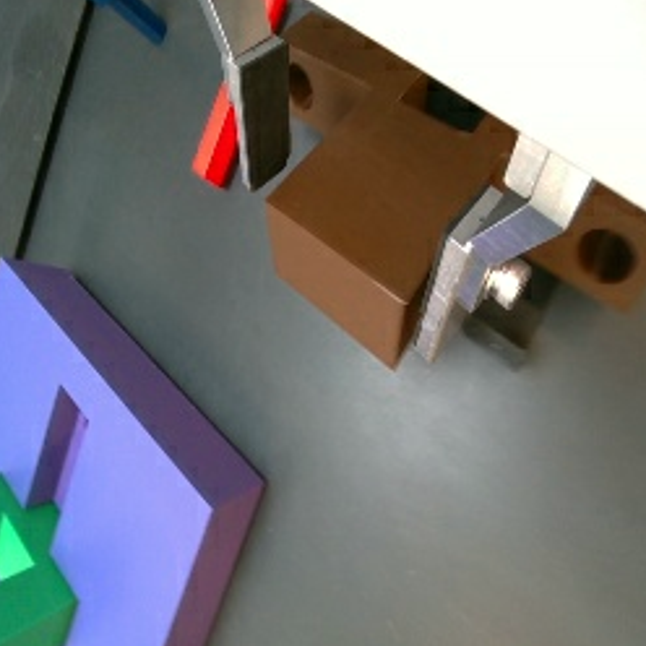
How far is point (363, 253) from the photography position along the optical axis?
136mm

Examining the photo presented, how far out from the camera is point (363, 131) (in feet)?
0.55

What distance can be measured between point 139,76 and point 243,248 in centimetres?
15.2

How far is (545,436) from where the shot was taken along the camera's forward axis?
19.1cm

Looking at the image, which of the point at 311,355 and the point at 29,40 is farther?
the point at 29,40

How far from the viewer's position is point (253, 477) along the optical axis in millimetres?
246

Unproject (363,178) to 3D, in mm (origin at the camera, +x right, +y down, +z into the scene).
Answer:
(15, -41, 153)

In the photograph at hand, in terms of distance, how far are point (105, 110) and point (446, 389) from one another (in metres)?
0.32

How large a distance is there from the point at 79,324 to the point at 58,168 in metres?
0.15

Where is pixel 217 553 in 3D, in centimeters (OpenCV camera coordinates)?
(-5.9, 9.7, 22.7)

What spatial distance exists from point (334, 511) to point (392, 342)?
120 mm

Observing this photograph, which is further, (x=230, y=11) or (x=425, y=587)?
(x=425, y=587)

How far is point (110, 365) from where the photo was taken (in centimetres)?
25.7

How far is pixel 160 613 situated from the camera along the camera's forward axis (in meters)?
0.21

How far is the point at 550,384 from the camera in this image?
0.19 m

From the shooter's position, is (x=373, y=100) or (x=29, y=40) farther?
(x=29, y=40)

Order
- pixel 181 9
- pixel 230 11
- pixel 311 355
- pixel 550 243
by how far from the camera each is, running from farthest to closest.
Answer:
pixel 181 9 > pixel 311 355 > pixel 550 243 > pixel 230 11

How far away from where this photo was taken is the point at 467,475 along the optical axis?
0.20 m

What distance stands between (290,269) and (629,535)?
16.8 cm

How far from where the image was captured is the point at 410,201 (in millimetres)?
147

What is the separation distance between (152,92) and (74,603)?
271mm

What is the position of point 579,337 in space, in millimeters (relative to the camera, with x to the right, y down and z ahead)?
(117, 5, 187)

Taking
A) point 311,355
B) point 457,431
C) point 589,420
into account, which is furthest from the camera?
point 311,355
